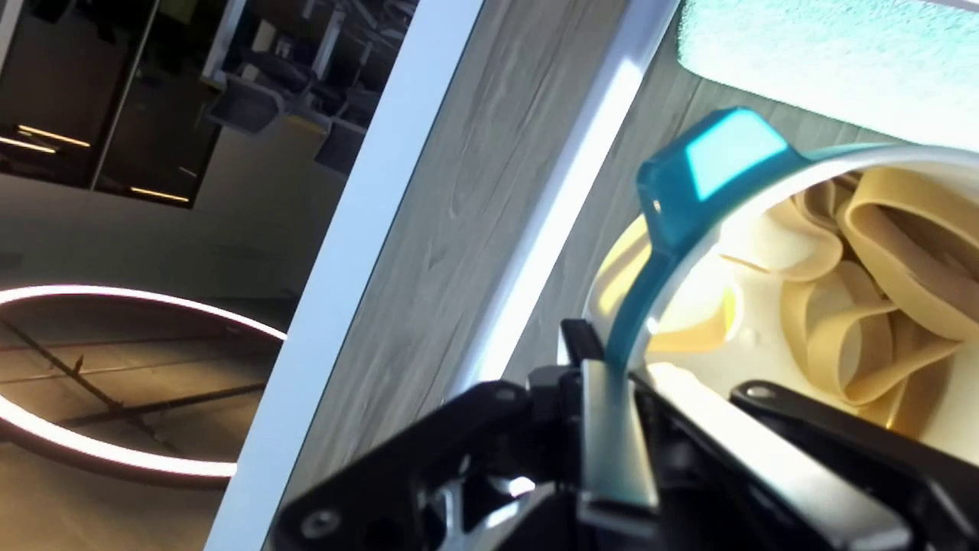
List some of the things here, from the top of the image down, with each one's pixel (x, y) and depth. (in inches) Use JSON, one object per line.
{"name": "gray chair", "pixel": [281, 86], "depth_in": 144.9}
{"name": "beige rubber band", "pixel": [828, 252], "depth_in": 6.2}
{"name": "ring light", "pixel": [95, 454], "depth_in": 103.5}

